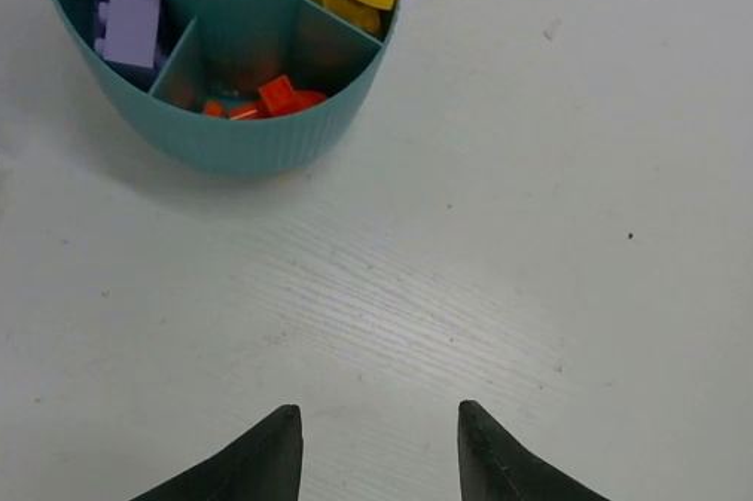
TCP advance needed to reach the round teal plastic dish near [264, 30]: 18.7 cm
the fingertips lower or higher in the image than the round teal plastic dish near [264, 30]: Lower
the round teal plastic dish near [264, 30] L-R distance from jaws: Left 5.4 cm
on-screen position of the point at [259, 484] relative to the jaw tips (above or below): Below
